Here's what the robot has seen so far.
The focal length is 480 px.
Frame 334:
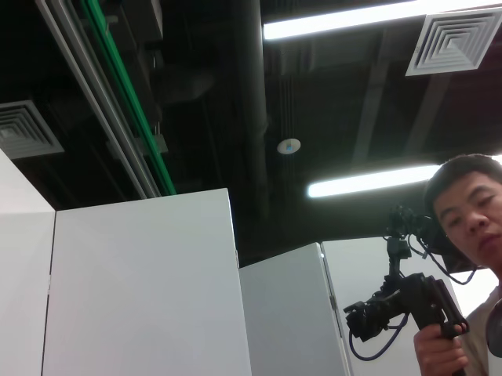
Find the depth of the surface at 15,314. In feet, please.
The distance between the camera and the surface at 15,314 comes out to 2.7 feet.
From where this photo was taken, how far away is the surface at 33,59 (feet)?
The surface at 33,59 appears at a camera distance of 7.6 feet.
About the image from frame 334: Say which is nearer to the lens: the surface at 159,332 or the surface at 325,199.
Between the surface at 159,332 and the surface at 325,199, the one more in the foreground is the surface at 159,332.
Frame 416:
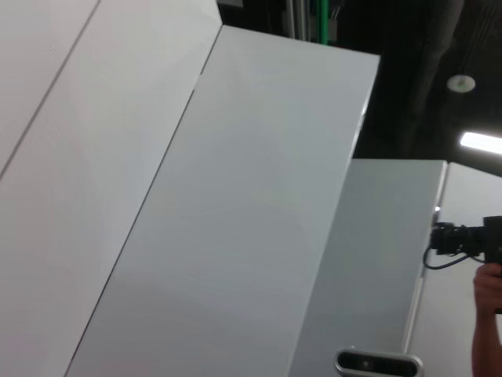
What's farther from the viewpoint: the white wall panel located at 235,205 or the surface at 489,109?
Between the white wall panel located at 235,205 and the surface at 489,109, the greater distance from the camera belongs to the surface at 489,109.
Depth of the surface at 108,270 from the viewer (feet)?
The surface at 108,270 lies at roughly 3.1 feet from the camera.
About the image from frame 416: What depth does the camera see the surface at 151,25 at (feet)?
The distance between the camera and the surface at 151,25 comes out to 2.9 feet.
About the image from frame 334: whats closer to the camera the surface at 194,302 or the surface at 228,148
Weighing the surface at 194,302 against the surface at 228,148 for camera distance, the nearer is the surface at 194,302.
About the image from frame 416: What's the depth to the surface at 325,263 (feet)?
The camera depth at the surface at 325,263 is 5.1 feet.
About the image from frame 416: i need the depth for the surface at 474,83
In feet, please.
The picture puts the surface at 474,83 at a depth of 12.5 feet.
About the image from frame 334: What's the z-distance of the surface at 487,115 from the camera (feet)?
The surface at 487,115 appears at a camera distance of 12.7 feet.
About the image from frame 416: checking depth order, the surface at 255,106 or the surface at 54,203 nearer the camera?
Out of the surface at 255,106 and the surface at 54,203, closest to the camera is the surface at 54,203.
